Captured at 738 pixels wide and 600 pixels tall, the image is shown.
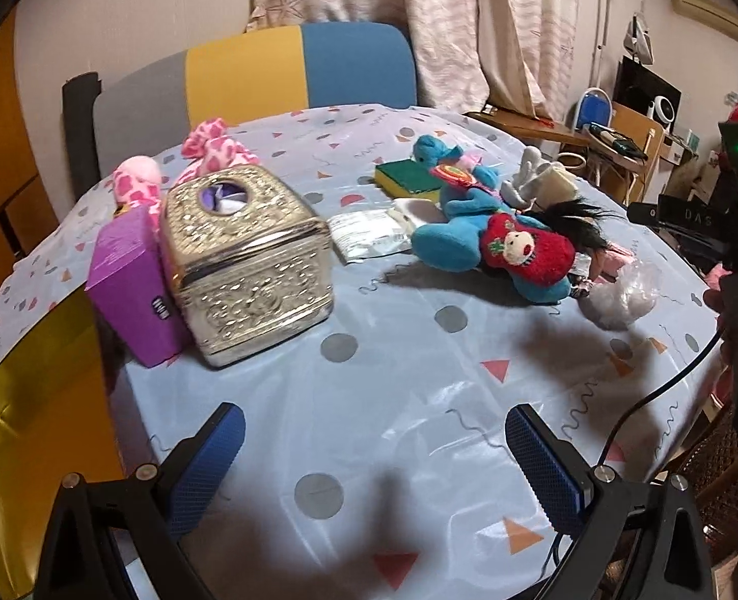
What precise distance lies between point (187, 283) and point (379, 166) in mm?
363

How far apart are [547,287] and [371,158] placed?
1.317ft

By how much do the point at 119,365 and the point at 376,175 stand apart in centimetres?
43.1

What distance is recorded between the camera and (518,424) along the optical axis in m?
0.09

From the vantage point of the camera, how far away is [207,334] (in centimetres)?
20.2

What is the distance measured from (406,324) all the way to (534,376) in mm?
119

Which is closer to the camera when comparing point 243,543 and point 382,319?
point 243,543

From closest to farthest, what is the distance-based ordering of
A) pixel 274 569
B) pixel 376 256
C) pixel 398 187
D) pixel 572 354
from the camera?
pixel 274 569 < pixel 572 354 < pixel 376 256 < pixel 398 187

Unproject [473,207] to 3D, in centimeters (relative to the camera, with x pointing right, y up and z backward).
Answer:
(10.5, 9.5, -29.6)

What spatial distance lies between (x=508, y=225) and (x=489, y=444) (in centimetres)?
19.0

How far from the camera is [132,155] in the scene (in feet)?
2.37

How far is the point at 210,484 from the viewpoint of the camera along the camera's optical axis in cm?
7.4

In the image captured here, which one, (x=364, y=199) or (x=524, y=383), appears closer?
(x=524, y=383)

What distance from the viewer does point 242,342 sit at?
22.3 cm

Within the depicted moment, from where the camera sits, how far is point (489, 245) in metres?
0.26

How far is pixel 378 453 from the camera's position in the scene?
0.19 m

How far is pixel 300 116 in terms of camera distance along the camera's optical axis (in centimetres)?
73.9

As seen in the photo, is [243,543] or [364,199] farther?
[364,199]

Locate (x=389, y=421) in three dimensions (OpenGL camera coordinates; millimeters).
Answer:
(14, -83, -204)

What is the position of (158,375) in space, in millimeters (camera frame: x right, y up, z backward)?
(-185, -64, -223)

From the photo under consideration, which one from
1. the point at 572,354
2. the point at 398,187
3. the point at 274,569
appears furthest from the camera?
the point at 398,187

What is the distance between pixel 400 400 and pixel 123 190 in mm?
387

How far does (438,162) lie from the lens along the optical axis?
472 millimetres
